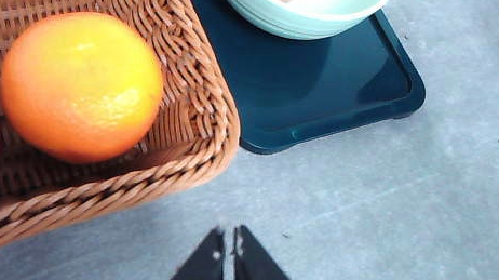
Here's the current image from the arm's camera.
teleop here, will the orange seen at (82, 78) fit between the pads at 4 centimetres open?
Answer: No.
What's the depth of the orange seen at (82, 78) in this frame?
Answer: About 22.3 centimetres from the camera.
